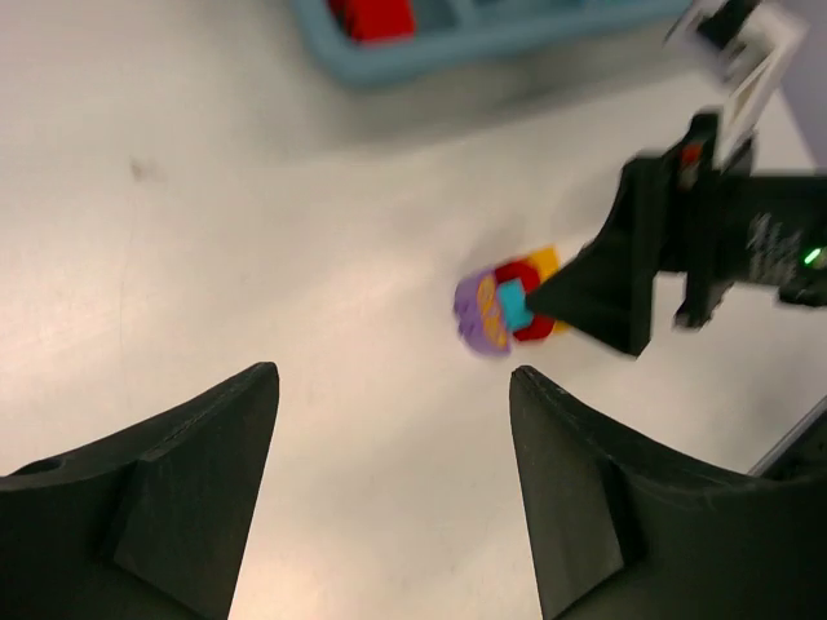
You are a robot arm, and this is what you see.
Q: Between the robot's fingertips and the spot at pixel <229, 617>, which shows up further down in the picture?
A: the spot at pixel <229, 617>
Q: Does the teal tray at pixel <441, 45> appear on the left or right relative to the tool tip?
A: right
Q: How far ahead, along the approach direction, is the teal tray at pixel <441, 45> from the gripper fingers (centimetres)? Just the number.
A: 23.2
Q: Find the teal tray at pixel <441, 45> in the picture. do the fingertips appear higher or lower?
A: lower
